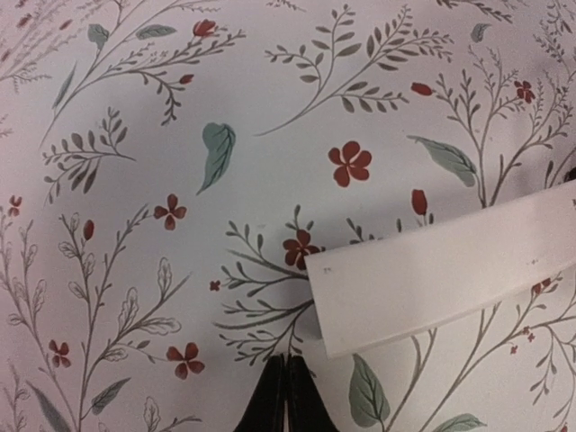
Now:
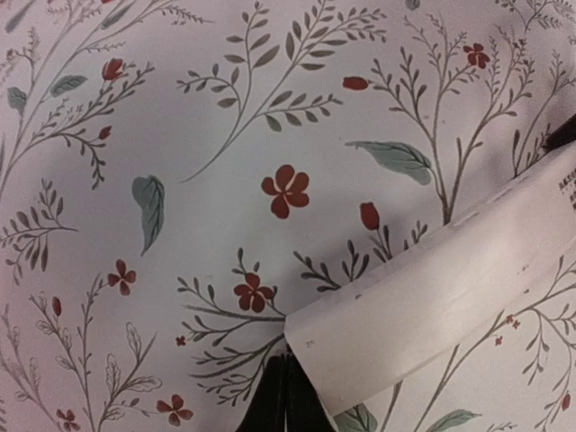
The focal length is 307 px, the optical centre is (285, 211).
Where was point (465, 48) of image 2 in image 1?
[516, 83]
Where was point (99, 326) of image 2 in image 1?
[130, 256]
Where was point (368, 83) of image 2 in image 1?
[432, 91]
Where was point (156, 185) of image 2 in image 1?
[228, 133]
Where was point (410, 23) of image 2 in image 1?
[473, 52]
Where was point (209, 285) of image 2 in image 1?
[259, 234]
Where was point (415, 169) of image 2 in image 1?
[462, 171]
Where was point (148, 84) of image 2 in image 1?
[238, 47]
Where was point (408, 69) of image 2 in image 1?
[466, 88]
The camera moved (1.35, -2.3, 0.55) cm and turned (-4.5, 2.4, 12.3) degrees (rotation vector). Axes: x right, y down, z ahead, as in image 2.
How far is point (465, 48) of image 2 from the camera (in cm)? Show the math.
Match in image 1: (516, 83)
Lens distortion: too large to triangulate
Estimated depth ≈ 10.6 cm
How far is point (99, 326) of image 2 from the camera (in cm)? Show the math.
Match in image 1: (130, 256)
Lens distortion: too large to triangulate
Estimated depth ≈ 9.9 cm
